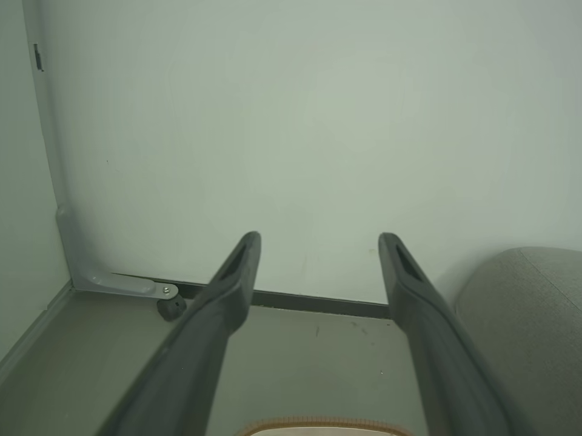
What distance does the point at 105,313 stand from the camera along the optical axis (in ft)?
2.225

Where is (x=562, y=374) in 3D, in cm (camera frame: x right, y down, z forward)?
(45.0, 26.1, 41.3)

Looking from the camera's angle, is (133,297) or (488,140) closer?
(488,140)

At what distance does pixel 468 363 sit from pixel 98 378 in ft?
2.252

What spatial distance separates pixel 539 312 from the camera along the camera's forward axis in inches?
19.05

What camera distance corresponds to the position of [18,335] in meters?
0.511

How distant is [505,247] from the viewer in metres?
0.672

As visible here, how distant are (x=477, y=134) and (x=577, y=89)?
0.202 metres

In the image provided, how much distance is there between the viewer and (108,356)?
1.941 ft

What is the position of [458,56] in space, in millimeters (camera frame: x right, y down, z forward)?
(290, -282, 481)

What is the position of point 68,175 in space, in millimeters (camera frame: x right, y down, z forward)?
(-427, -82, 596)

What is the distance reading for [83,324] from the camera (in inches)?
25.37

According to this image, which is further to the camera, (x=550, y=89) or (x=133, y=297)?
(x=133, y=297)

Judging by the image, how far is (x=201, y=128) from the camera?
55.5 cm

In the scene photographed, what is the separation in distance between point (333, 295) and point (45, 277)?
0.609 meters

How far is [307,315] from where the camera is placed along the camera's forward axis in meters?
0.766

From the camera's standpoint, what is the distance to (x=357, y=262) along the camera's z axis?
70.3cm

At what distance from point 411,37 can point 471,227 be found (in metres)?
0.434

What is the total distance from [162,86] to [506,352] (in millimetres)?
814

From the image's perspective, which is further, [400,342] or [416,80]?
[400,342]

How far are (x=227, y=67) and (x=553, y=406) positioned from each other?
78.8cm
